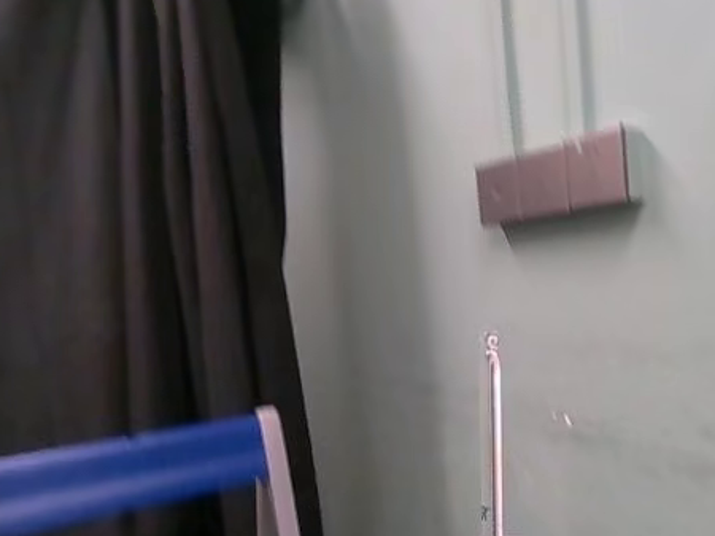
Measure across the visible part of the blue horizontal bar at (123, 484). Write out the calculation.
Physical size ≈ 7.2 cm
Endpoints: (115, 440), (128, 510)
Size in pixels = √((128 - 115)² + (510 - 440)²) = 71 px
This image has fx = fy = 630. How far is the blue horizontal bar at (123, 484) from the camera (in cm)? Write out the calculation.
Depth = focal length × physical size / size in pixels = 630 × 7.2 / 71 = 63.9 cm
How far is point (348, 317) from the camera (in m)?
1.370
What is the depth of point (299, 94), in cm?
143.4
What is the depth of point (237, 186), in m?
1.026
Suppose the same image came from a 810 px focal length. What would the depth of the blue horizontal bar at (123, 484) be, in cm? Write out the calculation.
Depth = focal length × physical size / size in pixels = 810 × 7.2 / 71 = 82.1 cm
